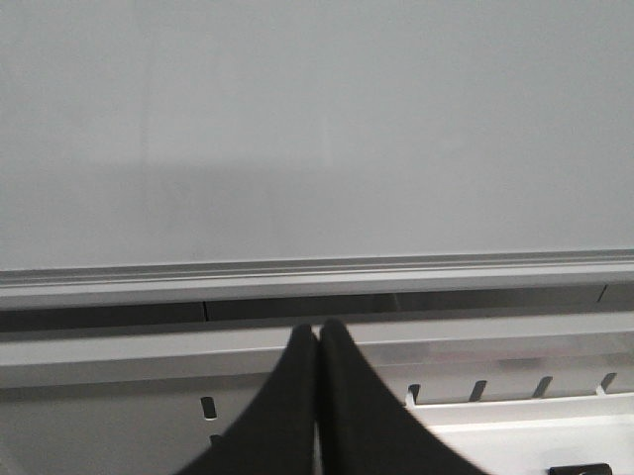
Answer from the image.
Input: What's the camera depth reading for point (x=350, y=437), in mm? A rough figure will do. Number only.
Output: 69
Input: Is it point (x=513, y=107) or point (x=598, y=453) that's farther from the camera?
Output: point (x=598, y=453)
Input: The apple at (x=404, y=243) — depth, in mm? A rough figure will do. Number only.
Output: Not found.
Input: Locate a whiteboard with one point.
Output: (x=317, y=130)
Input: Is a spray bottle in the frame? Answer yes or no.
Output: No.
